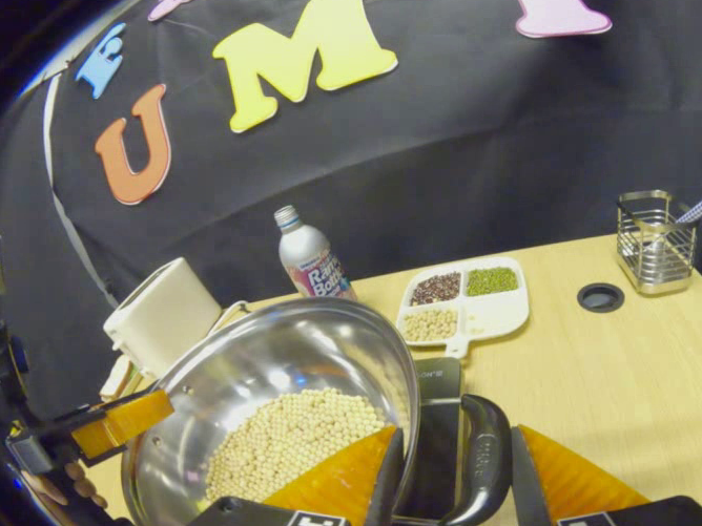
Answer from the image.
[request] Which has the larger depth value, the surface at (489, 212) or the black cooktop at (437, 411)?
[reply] the surface at (489, 212)
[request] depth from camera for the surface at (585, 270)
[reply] about 34.3 cm
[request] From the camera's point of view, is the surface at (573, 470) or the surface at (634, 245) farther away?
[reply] the surface at (634, 245)
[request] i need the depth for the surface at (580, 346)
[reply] about 24.8 cm
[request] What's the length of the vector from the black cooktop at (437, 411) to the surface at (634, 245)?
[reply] about 28.6 cm
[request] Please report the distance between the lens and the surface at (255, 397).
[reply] about 29.7 cm
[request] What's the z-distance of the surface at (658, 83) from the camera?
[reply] about 30.4 cm
